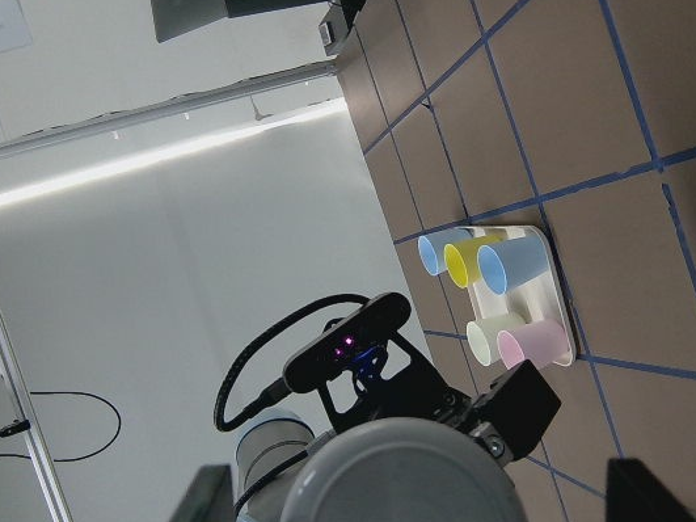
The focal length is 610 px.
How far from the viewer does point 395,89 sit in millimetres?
1215

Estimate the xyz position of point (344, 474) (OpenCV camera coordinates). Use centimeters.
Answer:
(-0.1, 5.5, 15.8)

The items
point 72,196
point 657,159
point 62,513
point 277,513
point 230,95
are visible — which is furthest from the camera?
point 72,196

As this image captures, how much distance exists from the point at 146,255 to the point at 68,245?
0.27 metres

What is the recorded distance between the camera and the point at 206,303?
228.3cm

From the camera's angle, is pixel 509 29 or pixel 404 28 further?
pixel 404 28

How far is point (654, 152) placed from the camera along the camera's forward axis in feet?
2.02

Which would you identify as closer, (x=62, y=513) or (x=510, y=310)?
(x=510, y=310)

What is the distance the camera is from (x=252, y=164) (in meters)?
2.32

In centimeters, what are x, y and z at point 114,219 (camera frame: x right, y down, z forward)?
(-84.3, -15.0, 223.9)

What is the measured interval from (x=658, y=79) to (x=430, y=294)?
0.87m

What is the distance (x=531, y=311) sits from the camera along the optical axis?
963 millimetres

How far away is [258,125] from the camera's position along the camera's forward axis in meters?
2.33

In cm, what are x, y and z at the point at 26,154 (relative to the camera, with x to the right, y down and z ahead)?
(-85.2, -28.4, 164.6)

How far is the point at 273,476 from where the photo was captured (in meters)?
0.46

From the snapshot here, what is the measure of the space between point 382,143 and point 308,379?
1.09m

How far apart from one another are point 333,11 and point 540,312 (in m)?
0.87

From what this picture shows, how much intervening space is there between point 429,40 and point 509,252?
39.9cm

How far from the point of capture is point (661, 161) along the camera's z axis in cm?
61.2

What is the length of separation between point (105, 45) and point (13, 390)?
62.53 inches

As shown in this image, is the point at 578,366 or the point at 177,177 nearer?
the point at 578,366

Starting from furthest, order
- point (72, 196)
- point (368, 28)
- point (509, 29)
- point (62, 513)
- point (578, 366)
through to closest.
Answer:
point (72, 196) → point (62, 513) → point (368, 28) → point (578, 366) → point (509, 29)

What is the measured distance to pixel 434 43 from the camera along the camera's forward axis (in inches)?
39.08
